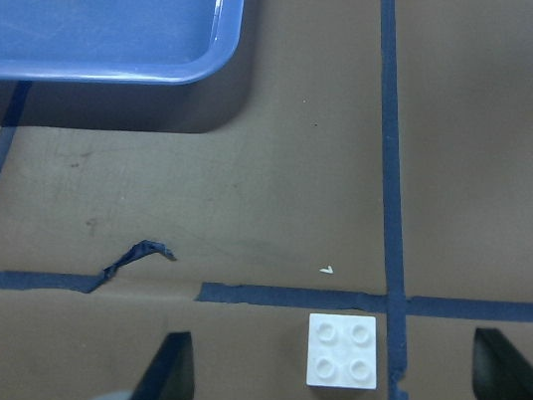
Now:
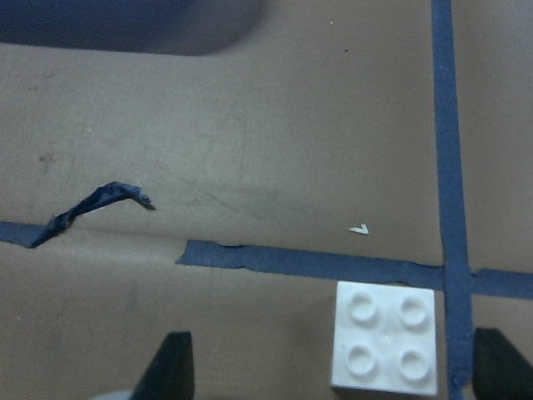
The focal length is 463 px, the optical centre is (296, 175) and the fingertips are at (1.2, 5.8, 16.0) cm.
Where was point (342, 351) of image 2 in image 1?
[313, 362]
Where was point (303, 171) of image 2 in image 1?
[285, 226]
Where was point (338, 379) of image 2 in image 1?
[311, 381]
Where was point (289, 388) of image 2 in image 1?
[278, 387]
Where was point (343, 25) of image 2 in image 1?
[313, 103]
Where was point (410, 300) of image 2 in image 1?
[358, 326]
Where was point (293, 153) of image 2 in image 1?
[277, 212]
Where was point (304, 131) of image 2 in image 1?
[285, 194]
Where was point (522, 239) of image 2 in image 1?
[444, 272]
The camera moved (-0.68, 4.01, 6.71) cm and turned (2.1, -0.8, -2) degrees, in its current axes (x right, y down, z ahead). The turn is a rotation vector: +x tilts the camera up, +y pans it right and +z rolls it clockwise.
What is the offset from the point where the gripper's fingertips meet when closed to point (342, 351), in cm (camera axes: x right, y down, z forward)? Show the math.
In image 1: (313, 362)
Lens distortion: small
Without the rotation = (313, 362) rotated by (-2.1, 0.8, 2) degrees = (313, 383)
Shift in y = 383 - 351 = 32 px
Pixels from centre = 383 - 175 = 208 px
Depth = (focal length * move down - pixels from centre * move ahead) / shift = (463 * 4.01 - 208 * 6.71) / 32 = (1856.63 - 1395.68) / 32 = 460.95 / 32 = 14.4 cm
Right of the camera = (x - centre x) * depth / focal length = (342 - 296) * 14.4 / 463 = 1.4 cm
Down from the camera = (y - centre y) * depth / focal length = (351 - 175) * 14.4 / 463 = 5.5 cm
From the fingertips = (right, down, depth) - fingertips = (1.4, 5.5, 14.4) - (1.2, 5.8, 16.0) = (0.2, -0.3, -1.6) cm
Between the fingers? yes
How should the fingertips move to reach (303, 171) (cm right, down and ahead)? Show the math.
In image 1: (285, 226)
Lens distortion: small
Without the rotation = (285, 226) rotated by (-2.1, 0.8, 2) degrees = (289, 243)
Shift in y = 243 - 171 = 72 px
Pixels from centre = 243 - 175 = 68 px
Depth = (focal length * move down - pixels from centre * move ahead) / shift = (463 * 4.01 - 68 * 6.71) / 72 = (1856.63 - 456.28) / 72 = 1400.35 / 72 = 19.4 cm
Right of the camera = (x - centre x) * depth / focal length = (303 - 296) * 19.4 / 463 = 0.3 cm
Down from the camera = (y - centre y) * depth / focal length = (171 - 175) * 19.4 / 463 = -0.2 cm
From the fingertips = (right, down, depth) - fingertips = (0.3, -0.2, 19.4) - (1.2, 5.8, 16.0) = (-0.9, -6.0, 3.4) cm
Between the fingers? no
